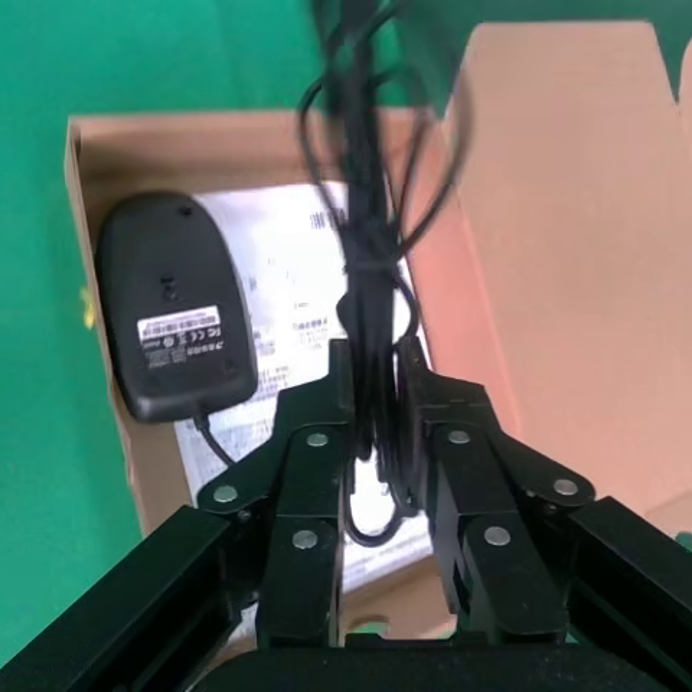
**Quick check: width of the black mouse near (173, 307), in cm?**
My estimate is 5.9 centimetres.

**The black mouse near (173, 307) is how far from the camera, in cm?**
Its depth is about 26.5 centimetres.

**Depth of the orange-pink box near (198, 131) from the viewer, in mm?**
I'd say 276 millimetres.

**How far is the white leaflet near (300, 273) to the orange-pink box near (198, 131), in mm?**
My estimate is 89 millimetres.

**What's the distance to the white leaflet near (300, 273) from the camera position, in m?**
Approximately 0.333 metres.

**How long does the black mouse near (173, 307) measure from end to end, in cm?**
I make the black mouse near (173, 307) about 10.0 centimetres.

